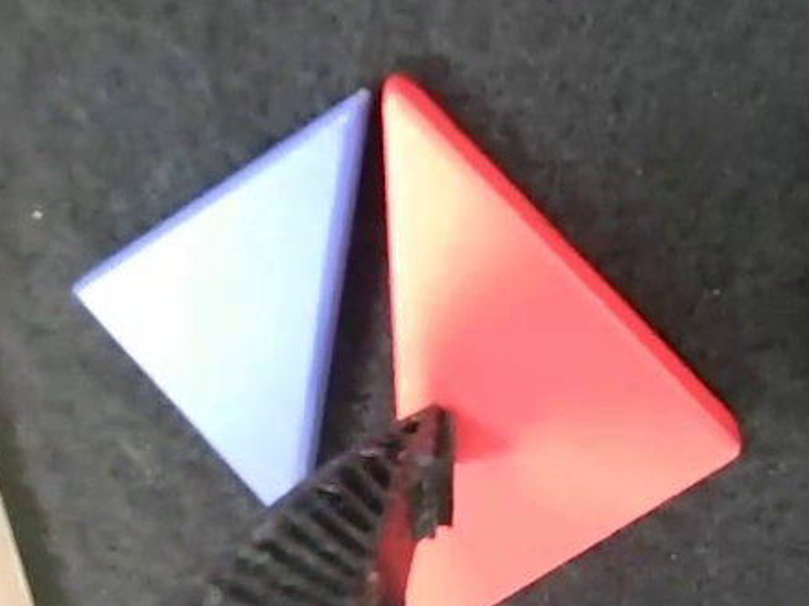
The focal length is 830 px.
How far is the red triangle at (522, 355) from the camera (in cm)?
11.5
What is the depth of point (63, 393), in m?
0.127
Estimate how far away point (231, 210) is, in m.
0.104
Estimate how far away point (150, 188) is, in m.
0.110
